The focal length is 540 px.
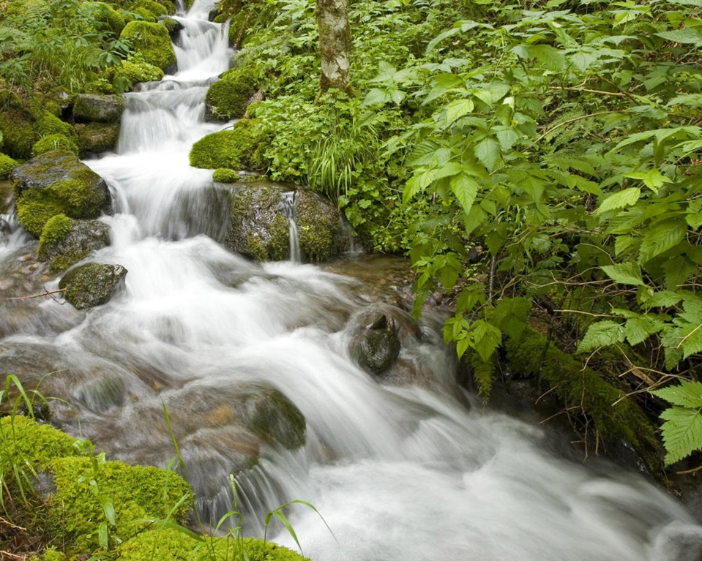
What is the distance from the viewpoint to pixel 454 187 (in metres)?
2.16

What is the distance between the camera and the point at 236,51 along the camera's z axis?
10657 mm

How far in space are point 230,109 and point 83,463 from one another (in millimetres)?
6812

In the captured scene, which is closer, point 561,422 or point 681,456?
point 681,456

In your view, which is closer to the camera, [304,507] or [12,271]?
[304,507]

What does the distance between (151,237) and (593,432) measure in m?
4.97

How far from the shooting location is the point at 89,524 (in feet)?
7.39

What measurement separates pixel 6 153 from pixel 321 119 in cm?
424

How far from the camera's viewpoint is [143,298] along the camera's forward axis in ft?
17.0

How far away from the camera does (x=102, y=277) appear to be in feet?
16.3

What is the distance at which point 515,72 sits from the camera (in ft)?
8.91

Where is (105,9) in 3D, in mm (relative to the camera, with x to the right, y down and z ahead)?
(-4473, -4919, 9707)

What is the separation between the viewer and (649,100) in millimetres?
2669

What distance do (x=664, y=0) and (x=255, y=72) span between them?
6473 millimetres

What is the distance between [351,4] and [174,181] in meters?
3.83

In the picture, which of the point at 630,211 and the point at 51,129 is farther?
the point at 51,129

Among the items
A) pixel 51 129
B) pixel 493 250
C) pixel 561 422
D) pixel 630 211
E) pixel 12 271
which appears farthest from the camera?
pixel 51 129

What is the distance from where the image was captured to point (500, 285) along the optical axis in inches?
169

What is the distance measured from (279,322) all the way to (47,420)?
226 cm

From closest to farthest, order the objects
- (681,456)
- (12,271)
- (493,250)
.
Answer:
(681,456) < (493,250) < (12,271)

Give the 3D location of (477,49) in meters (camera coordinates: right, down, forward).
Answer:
(1.28, -2.36, 5.71)

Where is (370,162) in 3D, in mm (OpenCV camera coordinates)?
(201, -1323, 6125)

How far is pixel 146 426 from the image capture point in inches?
137
